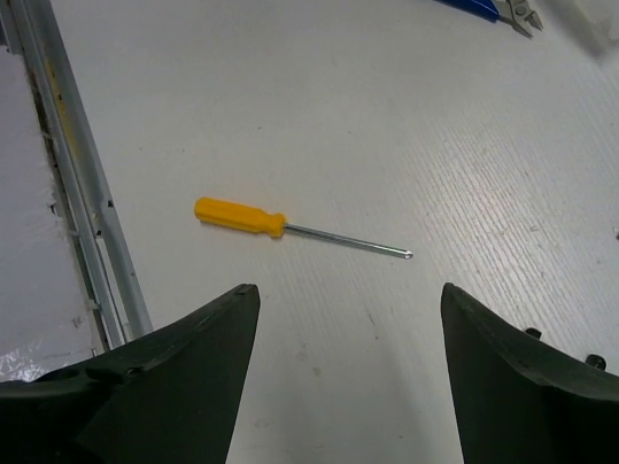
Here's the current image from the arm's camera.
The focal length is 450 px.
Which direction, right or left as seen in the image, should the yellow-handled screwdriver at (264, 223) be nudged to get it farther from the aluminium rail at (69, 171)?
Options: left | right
right
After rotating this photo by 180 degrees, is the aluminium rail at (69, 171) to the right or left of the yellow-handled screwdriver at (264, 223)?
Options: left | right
right
